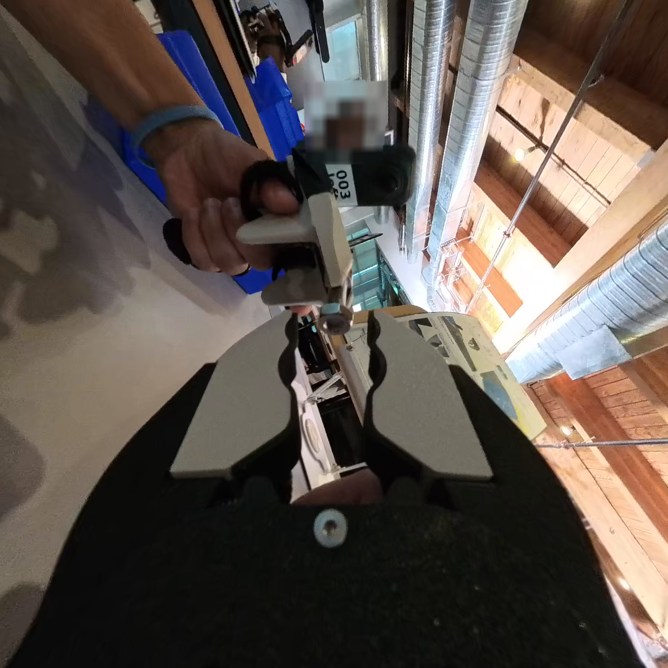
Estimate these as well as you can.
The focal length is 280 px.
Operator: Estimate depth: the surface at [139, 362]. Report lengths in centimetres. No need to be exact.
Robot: Roughly 19 centimetres
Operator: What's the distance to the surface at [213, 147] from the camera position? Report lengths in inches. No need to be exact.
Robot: Roughly 8 inches
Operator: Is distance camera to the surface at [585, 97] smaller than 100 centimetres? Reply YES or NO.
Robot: NO
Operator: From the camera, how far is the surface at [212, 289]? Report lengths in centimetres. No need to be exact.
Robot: Roughly 36 centimetres
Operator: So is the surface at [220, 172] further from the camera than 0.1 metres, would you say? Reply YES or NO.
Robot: YES
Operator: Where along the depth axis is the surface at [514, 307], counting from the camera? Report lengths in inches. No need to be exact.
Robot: Roughly 160 inches
